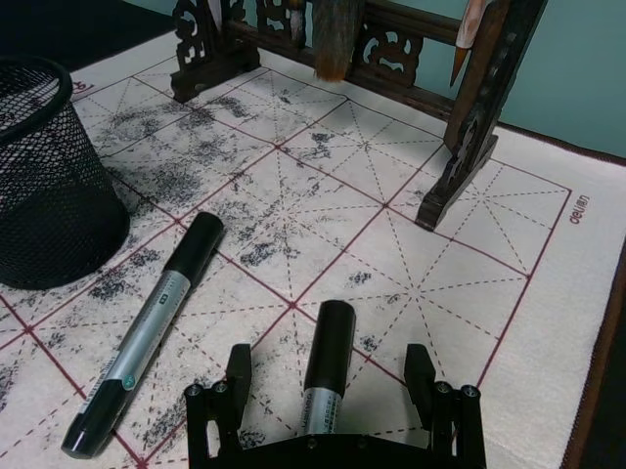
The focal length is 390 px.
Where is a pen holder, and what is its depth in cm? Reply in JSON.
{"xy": [44, 186], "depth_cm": 18.2}
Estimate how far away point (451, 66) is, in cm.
35.8
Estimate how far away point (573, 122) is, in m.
0.308
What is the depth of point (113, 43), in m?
0.430
